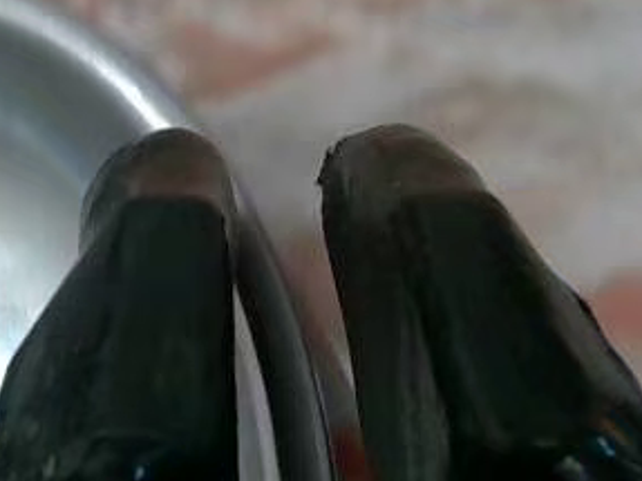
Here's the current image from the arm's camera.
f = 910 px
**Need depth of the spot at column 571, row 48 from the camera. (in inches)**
Depth: 6.1 in.

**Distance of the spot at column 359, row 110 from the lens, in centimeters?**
Somewhere near 15.9 cm.

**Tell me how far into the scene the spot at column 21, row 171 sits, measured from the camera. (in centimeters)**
I'd estimate 15.1 cm.

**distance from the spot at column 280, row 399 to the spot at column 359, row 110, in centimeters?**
6.5 cm

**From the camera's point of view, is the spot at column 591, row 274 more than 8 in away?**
Nope.

